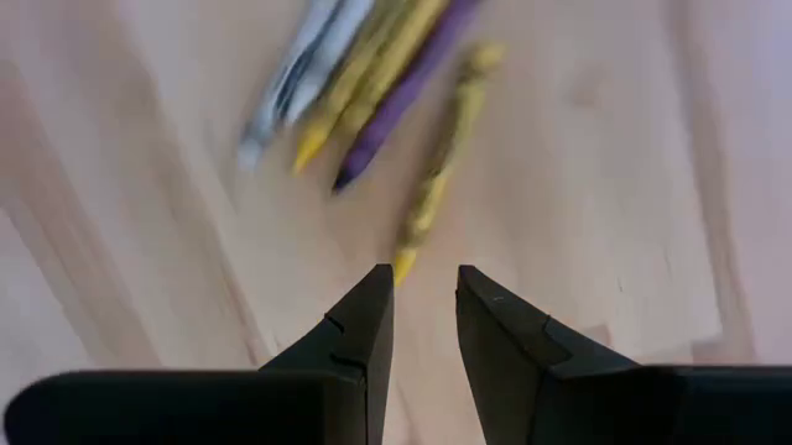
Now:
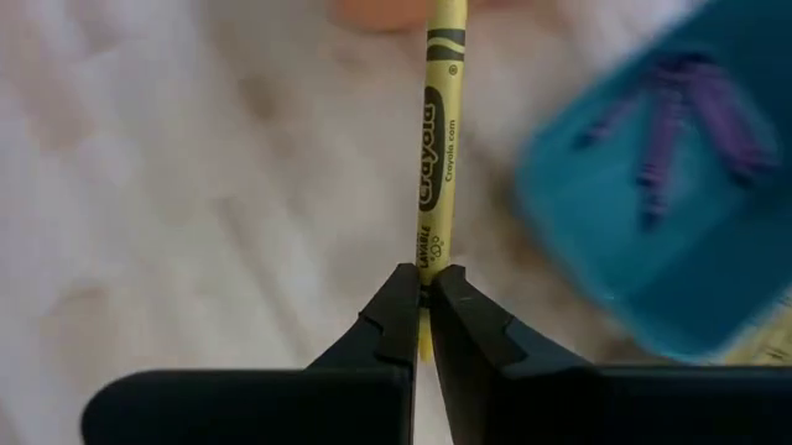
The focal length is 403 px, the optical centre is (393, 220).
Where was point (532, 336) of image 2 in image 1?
on the gripper
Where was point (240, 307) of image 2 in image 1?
[643, 145]
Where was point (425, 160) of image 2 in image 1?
moved
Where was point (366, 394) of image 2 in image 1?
on the gripper
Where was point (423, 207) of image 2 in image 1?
moved
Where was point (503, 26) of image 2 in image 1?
out of view
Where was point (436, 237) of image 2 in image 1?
moved
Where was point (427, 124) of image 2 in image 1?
moved
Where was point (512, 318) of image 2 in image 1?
on the gripper
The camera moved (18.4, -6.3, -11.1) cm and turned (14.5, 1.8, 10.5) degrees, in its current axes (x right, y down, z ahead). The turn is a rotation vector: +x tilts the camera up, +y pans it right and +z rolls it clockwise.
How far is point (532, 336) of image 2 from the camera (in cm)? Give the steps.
In image 1: it moves with the camera, so can't triangulate
Depth ≈ 6.8 cm
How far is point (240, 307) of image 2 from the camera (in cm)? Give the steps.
In image 1: (643, 145)
Lens distortion: small
Without the rotation = (643, 145) rotated by (-14.5, -1.8, -10.5) degrees = (611, 207)
Shift in x = 611 - 240 = 371 px
Pixels from centre = 611 - 393 = 218 px
Depth = (focal length * move right - pixels from centre * move ahead) / shift = (403 * 18.4 - 218 * (-11.1)) / 371 = (7415.2 - (-2419.8)) / 371 = 9835 / 371 = 26.5 cm
